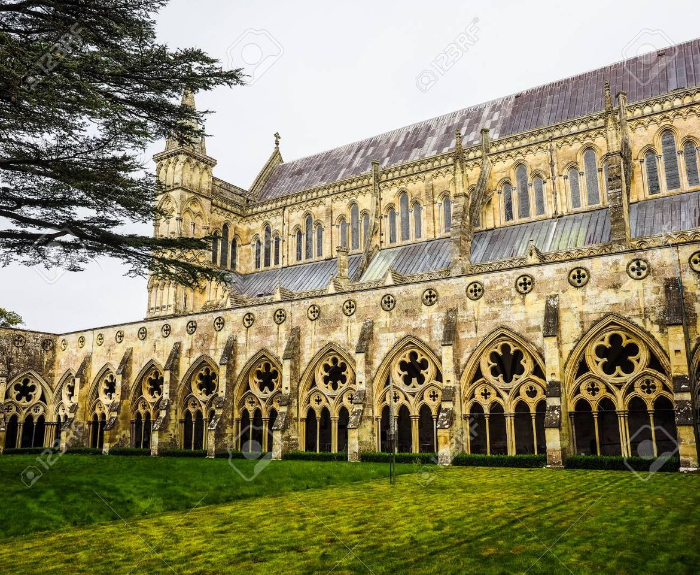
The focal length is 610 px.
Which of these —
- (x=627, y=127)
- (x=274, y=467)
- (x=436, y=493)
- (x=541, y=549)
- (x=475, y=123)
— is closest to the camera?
(x=541, y=549)

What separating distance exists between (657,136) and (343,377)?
19.3m

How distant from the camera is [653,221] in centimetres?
2731

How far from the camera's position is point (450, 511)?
10734mm

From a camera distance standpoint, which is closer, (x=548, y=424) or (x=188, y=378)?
(x=548, y=424)

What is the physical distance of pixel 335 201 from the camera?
40656 millimetres

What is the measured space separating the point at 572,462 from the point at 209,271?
12843 millimetres

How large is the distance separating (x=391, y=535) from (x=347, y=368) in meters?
17.2

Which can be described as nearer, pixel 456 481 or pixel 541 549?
pixel 541 549

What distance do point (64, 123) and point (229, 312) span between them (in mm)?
16075

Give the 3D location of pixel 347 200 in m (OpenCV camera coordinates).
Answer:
(-0.14, -5.64, 40.03)

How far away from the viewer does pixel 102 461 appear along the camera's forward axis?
1988cm

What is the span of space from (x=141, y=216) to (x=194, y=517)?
929 cm

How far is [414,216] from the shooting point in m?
36.9

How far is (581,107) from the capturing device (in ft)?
109

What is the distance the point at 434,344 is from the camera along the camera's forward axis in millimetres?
23812

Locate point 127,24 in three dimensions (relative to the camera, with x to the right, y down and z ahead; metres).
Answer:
(-5.20, -6.14, 14.33)

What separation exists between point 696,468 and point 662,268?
6.26 meters

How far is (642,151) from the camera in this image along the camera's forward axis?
3033 centimetres

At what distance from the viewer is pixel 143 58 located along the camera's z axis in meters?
14.9

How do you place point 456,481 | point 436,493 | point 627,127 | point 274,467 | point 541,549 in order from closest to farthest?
point 541,549, point 436,493, point 456,481, point 274,467, point 627,127

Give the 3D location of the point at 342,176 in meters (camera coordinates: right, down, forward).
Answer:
(-0.51, -7.55, 42.00)

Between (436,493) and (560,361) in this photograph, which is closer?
(436,493)
